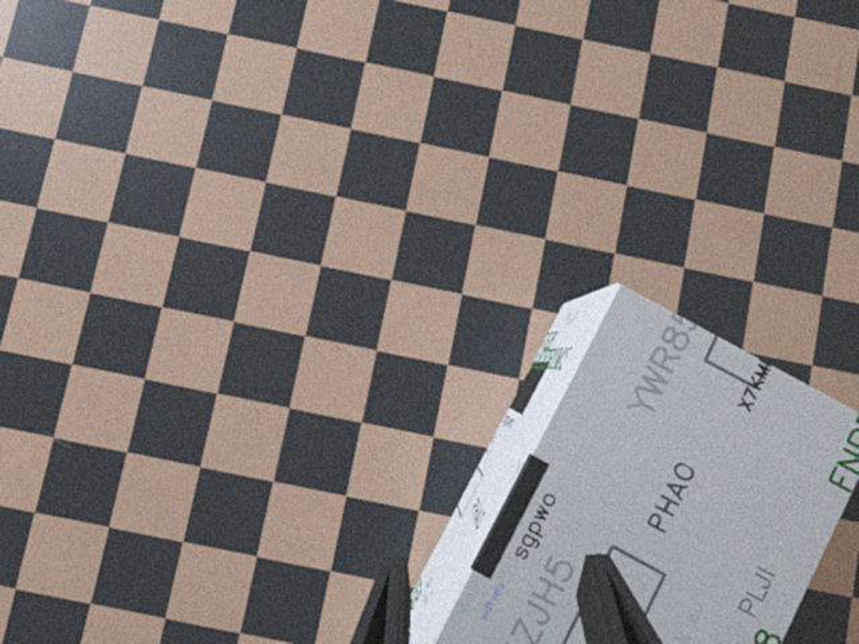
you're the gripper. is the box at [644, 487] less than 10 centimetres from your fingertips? yes
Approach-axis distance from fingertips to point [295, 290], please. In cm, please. roughly 11.6 centimetres
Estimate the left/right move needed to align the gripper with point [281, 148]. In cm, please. left by 7.5 centimetres
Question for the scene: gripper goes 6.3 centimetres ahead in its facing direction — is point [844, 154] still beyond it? yes
